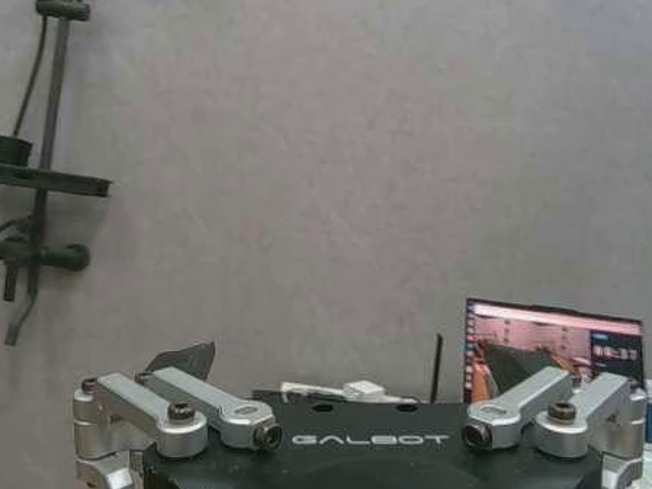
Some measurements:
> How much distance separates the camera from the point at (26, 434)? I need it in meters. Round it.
Approx. 1.28 m
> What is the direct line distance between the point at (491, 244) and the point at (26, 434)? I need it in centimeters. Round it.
Approx. 112 cm
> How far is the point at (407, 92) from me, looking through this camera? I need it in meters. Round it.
Approx. 1.23 m
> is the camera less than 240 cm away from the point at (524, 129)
Yep
